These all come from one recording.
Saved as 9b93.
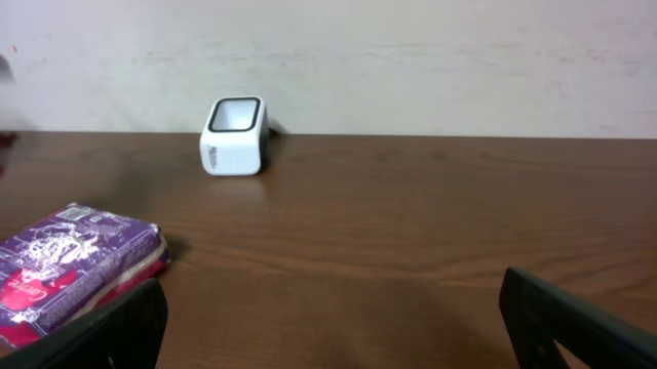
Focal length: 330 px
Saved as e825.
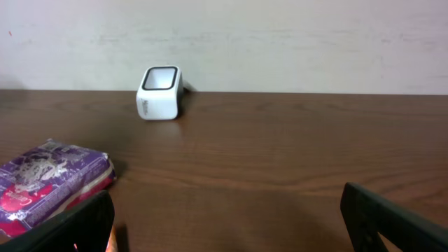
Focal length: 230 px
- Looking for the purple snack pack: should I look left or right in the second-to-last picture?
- Left.
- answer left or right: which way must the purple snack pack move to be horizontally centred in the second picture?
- Right.
